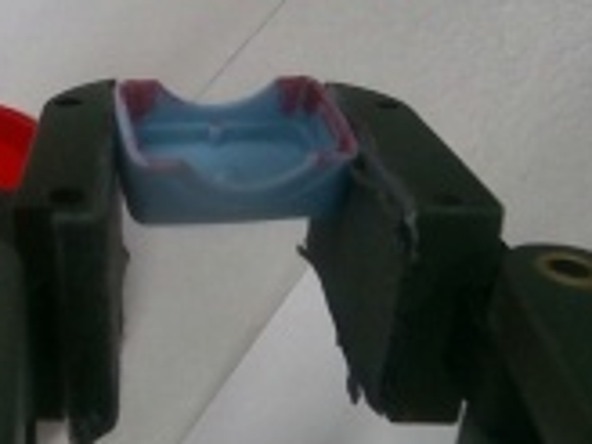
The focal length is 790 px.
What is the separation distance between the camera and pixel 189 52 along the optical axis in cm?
19.3

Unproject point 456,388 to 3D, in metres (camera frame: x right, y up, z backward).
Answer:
(0.017, -0.019, -0.092)

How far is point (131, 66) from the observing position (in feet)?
0.622

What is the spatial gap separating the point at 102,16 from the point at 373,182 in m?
0.134

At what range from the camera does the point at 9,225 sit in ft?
0.272

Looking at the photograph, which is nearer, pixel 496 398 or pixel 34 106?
pixel 496 398

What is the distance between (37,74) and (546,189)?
0.392ft

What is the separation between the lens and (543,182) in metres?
0.175

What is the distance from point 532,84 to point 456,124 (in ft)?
0.073

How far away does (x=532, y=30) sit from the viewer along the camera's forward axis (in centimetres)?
20.1

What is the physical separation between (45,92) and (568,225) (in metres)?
0.120

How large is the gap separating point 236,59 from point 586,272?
0.413ft

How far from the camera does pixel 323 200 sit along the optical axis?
0.092 meters

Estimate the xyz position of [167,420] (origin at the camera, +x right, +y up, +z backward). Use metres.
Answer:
(-0.023, -0.036, -0.140)

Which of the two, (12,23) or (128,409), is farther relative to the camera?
(12,23)

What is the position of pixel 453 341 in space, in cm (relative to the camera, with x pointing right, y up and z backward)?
(1.7, -1.3, -8.9)

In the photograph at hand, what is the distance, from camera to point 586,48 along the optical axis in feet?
0.652

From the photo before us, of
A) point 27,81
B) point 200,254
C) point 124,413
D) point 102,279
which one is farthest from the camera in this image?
point 27,81

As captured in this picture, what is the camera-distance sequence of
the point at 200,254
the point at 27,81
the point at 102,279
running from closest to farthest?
the point at 102,279
the point at 200,254
the point at 27,81

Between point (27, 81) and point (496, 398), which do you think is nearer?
point (496, 398)

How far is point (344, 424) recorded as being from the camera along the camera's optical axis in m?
0.142

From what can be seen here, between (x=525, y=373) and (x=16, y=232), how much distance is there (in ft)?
0.167

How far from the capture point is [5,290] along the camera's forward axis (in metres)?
0.070
